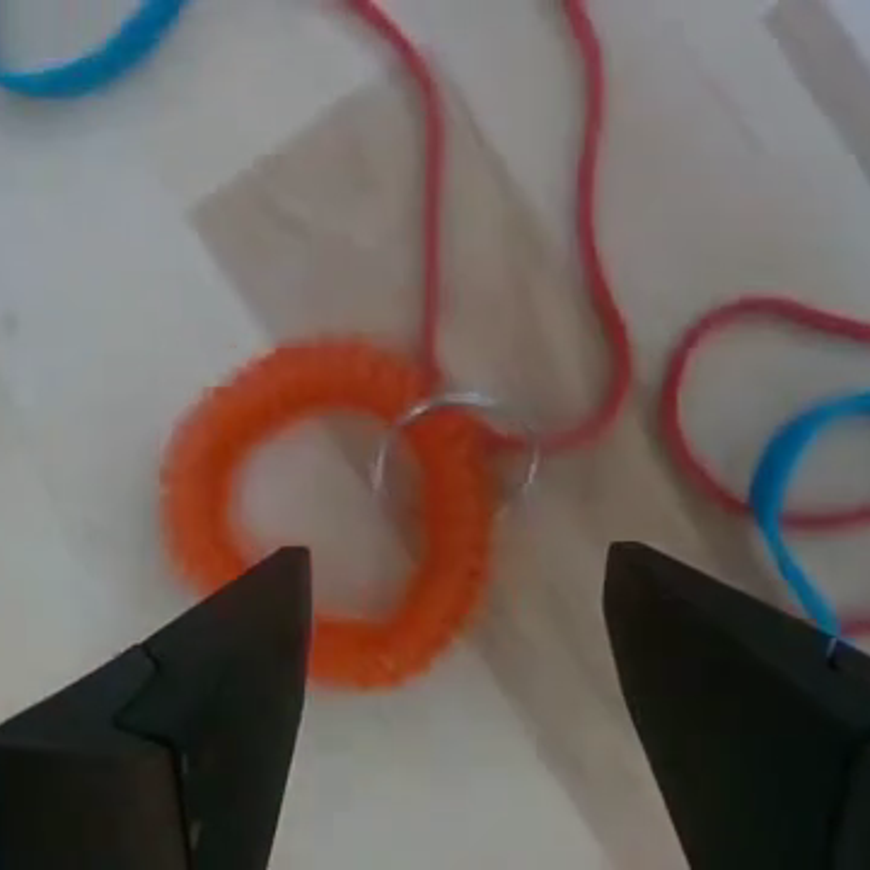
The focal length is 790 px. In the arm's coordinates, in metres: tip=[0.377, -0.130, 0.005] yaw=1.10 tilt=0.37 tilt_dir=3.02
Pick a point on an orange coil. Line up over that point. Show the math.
Orange coil: pixel (312, 378)
Spot straight below the gripper: (472, 567)
Offset right in the picture ≈ -0.024 m
Offset up in the picture ≈ 0.029 m
Picture right, in the arm's axes = (cos(yaw), sin(yaw)) = (cos(1.10), sin(1.10)) = (0.454, 0.891)
Picture up, in the arm's axes = (-sin(yaw), cos(yaw)) = (-0.891, 0.454)
Move = offset right × picture right + offset up × picture up = -0.024 × (0.454, 0.891) + 0.029 × (-0.891, 0.454) = (-0.037, -0.008) m
New position = tip + move = (0.377, -0.130) + (-0.037, -0.008) = (0.340, -0.138) m
Length of the move = √((-0.037)² + (-0.008)²) = 0.038 m
Lined up before the move (within 0.02 m)? 0.038 ≥ 0.02, so no
